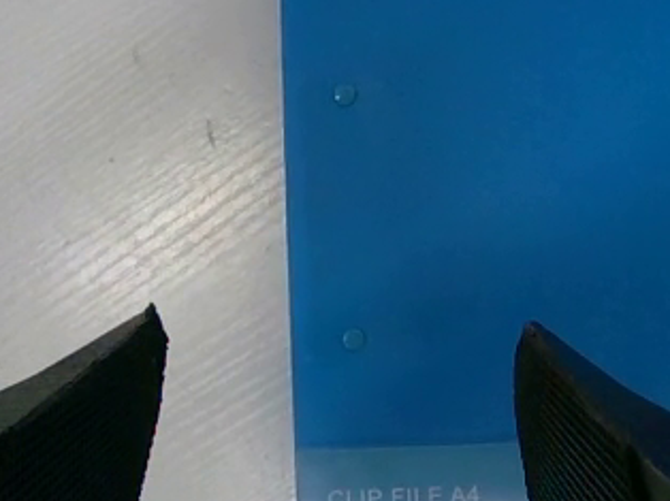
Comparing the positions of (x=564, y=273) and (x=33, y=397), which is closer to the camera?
(x=33, y=397)

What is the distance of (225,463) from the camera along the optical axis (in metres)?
0.310

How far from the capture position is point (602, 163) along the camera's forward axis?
0.298m

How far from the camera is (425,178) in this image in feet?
0.982

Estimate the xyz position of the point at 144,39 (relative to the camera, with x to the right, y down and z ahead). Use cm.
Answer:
(-7.0, -7.8, 30.9)

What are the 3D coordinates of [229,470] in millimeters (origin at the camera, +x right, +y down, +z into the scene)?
(-39, 81, 310)

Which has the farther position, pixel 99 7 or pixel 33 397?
pixel 99 7

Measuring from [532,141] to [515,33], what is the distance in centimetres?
4.0

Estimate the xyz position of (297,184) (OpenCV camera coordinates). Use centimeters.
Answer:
(-1.3, -2.4, 30.1)

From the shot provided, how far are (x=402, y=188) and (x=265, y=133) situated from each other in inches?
2.15

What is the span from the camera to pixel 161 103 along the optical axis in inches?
12.16

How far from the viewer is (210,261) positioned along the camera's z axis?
30.9cm

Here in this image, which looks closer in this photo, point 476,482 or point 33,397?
point 33,397

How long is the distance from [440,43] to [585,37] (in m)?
0.053

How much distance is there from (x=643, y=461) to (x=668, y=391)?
0.751ft

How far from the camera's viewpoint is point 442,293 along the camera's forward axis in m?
0.298

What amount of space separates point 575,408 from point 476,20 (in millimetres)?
223

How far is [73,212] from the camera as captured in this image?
310mm

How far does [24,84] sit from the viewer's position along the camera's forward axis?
0.310 metres

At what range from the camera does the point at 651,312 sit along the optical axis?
0.967 ft

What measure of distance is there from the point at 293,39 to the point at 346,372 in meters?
0.121
